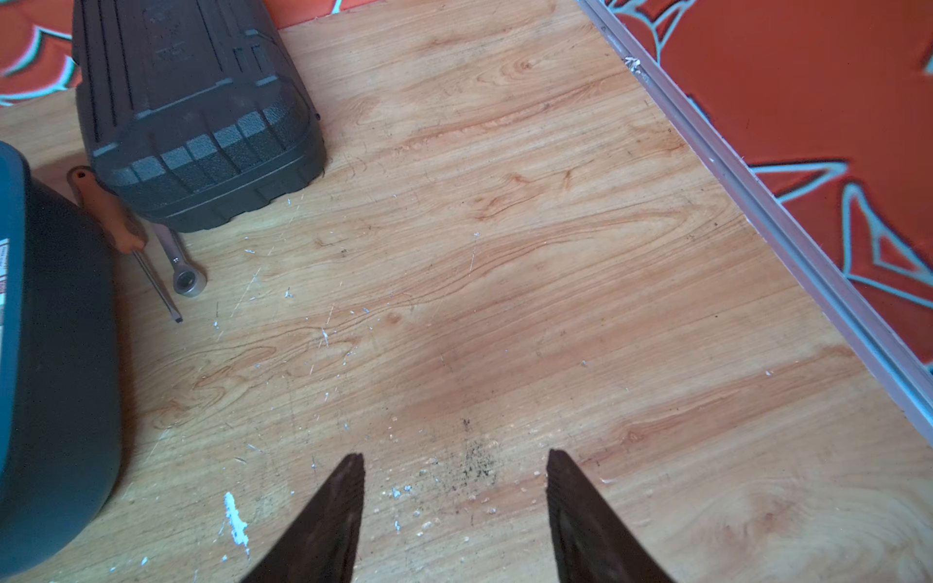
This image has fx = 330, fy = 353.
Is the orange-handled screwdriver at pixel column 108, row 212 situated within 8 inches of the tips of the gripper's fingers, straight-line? No.
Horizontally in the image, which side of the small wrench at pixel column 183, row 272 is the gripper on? Right.
